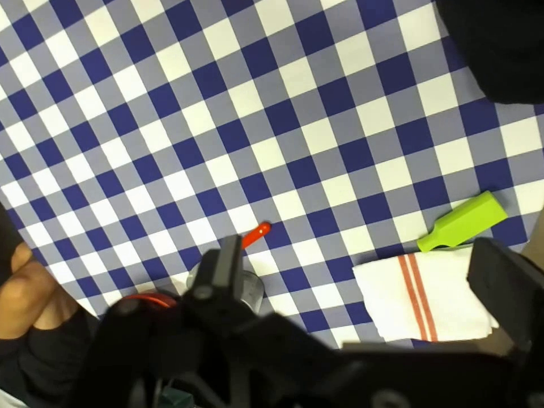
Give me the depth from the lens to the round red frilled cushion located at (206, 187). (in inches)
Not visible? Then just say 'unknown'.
unknown
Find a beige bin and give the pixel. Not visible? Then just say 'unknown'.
unknown
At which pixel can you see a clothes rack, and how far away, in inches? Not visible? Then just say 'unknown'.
unknown
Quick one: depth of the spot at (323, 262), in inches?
26.8
